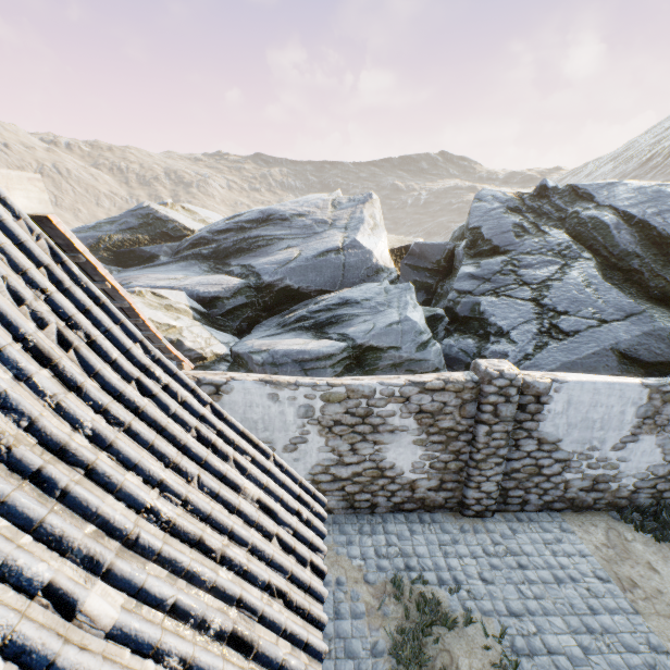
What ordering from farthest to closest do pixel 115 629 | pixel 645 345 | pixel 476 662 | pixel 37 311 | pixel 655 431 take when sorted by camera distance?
pixel 645 345
pixel 655 431
pixel 476 662
pixel 37 311
pixel 115 629

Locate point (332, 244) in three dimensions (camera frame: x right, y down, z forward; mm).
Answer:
(-133, -4027, 15476)

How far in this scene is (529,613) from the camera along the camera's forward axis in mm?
5360

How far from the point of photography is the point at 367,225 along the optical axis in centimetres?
1696

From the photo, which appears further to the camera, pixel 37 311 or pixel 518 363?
pixel 518 363

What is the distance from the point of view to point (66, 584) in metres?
1.55

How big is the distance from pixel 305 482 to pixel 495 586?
462cm

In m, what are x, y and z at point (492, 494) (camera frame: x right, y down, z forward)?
(3.13, 3.18, 6.93)

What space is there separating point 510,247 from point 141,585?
14306 millimetres

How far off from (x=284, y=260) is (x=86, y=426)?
13.7 m

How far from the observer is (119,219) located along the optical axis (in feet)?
72.3

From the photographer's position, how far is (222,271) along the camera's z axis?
17323mm

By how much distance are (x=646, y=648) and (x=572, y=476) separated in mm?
2648

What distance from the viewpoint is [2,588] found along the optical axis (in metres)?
1.43

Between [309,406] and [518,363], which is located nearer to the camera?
[309,406]

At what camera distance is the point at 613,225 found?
38.2 ft

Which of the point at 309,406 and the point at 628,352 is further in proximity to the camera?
the point at 628,352

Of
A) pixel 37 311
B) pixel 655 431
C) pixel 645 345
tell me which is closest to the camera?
pixel 37 311

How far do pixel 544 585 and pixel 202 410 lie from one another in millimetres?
6469

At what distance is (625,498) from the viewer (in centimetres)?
721

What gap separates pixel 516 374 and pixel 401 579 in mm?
3957

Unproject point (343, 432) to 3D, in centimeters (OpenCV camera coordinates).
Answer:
(15, 184, 655)

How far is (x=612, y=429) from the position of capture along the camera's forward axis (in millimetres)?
6683
